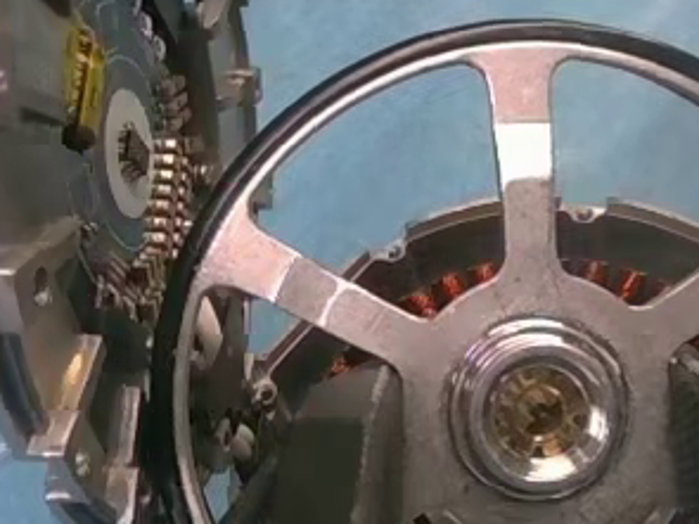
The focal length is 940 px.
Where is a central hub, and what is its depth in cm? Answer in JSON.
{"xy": [536, 390], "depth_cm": 9.7}
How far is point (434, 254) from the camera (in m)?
0.127
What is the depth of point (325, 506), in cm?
7.1
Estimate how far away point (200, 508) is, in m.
0.102
